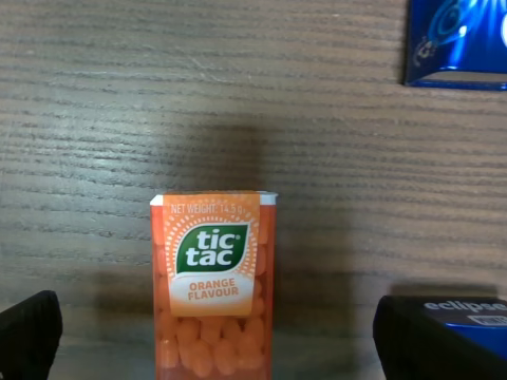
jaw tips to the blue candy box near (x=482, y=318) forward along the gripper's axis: 1.0cm
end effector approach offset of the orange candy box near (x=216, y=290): 0.8cm
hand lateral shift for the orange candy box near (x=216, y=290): 0.1cm to the right
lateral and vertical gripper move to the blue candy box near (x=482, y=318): 8.2cm to the right, then 0.6cm down
